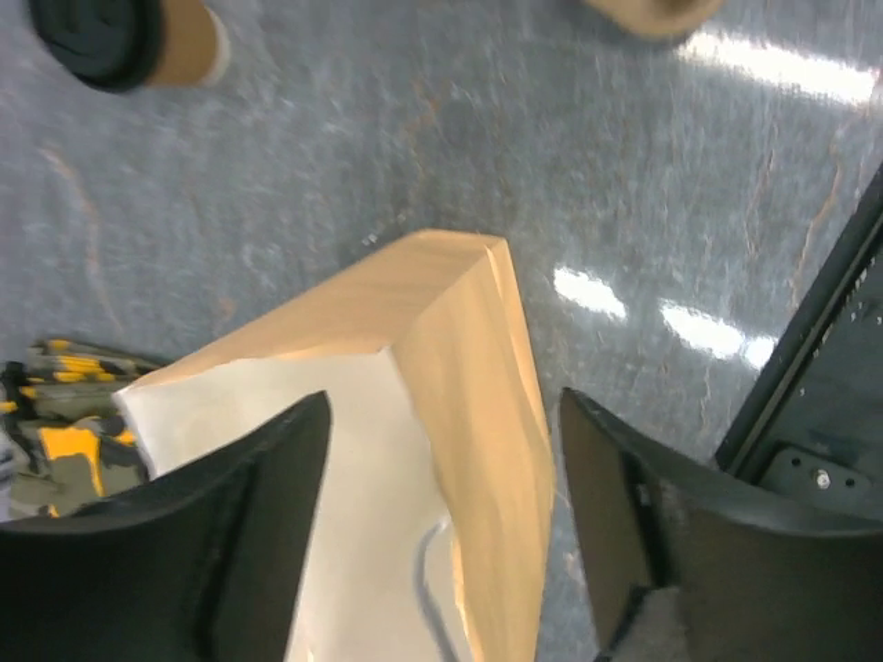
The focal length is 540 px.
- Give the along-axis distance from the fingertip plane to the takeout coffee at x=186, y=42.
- Something like 31.1 centimeters.
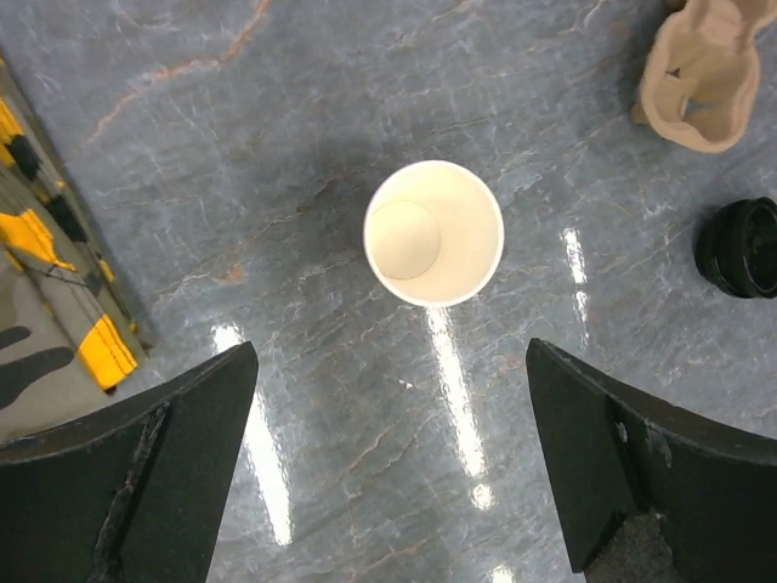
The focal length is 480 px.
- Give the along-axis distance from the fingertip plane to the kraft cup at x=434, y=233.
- Something like 19.9 centimeters.
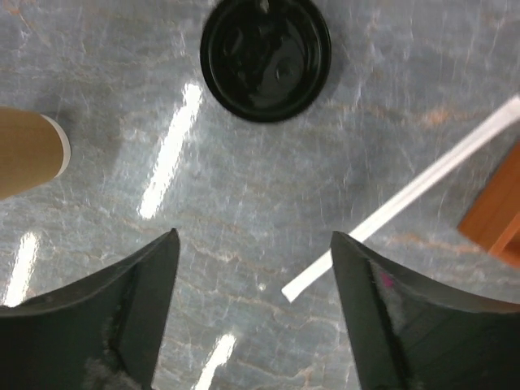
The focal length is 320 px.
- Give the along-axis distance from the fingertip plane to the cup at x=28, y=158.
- Something like 9.7 centimeters.
